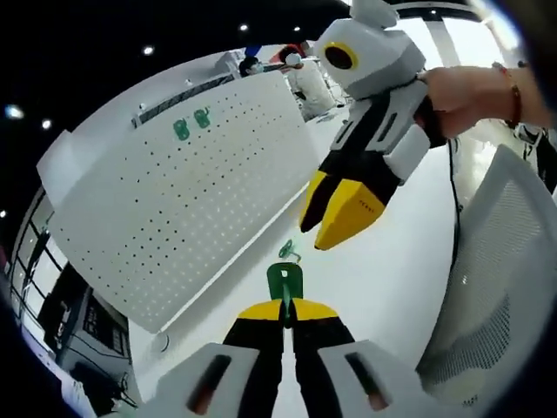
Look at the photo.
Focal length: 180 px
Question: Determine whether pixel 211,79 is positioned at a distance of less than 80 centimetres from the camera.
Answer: No.

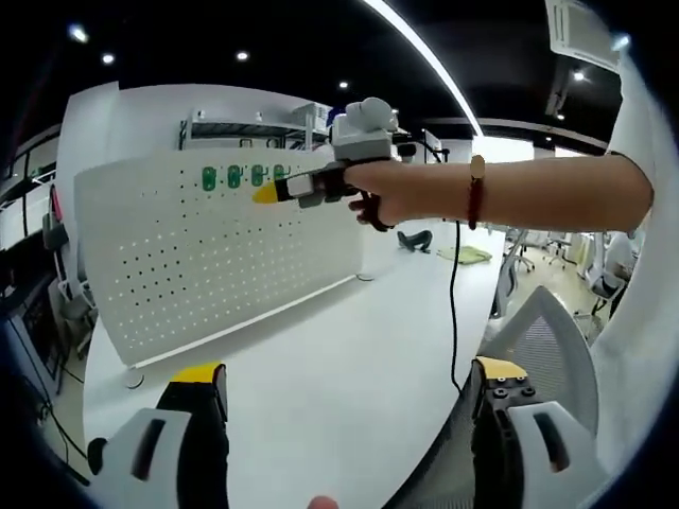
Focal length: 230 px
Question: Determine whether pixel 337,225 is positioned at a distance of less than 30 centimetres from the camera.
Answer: No.

